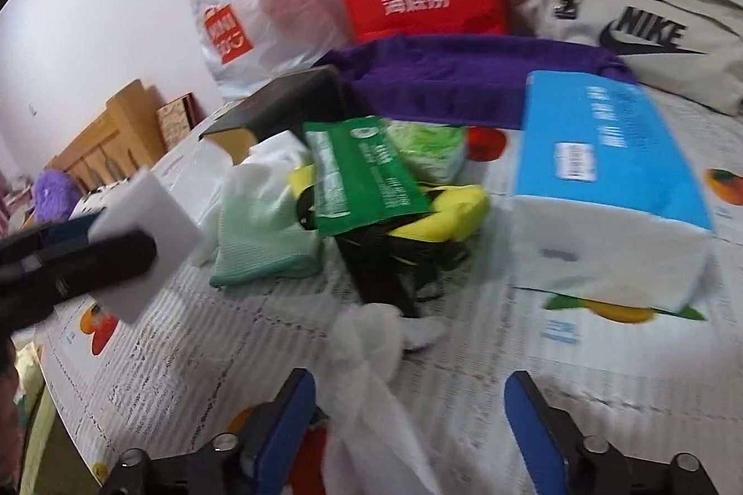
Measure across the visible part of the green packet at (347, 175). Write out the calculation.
True span: about 5.2 cm
Opposite edges: (314, 180), (409, 168)
Span in the image = sqrt((409 - 314)^2 + (180 - 168)^2) = 96 px
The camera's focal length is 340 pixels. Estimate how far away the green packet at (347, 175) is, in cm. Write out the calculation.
Distance = focal length * true span / span in the image = 340 * 5.2 / 96 = 18.4 cm
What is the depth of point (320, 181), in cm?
16.8
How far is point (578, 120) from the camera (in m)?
0.14
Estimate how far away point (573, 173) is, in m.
0.12
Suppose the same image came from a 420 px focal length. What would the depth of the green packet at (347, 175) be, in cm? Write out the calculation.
Distance = focal length * true span / span in the image = 420 * 5.2 / 96 = 22.8 cm
